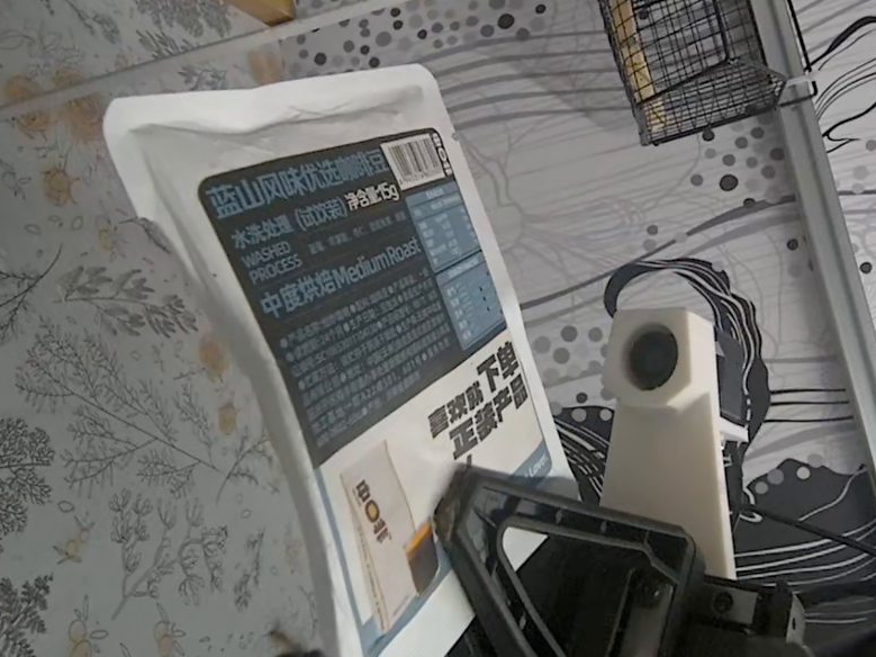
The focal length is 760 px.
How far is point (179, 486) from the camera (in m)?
0.44
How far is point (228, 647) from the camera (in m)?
0.45
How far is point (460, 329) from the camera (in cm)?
20.1
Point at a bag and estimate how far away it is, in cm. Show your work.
Pixel: (307, 194)
Opposite edges: (261, 87), (467, 625)
Size in pixels = √((467 − 261)² + (625 − 87)²) = 576 px
Real size ≈ 13.1 cm
Distance from the camera = focal length × real size / size in pixels = 760 × 13.1 / 576 = 17.3 cm
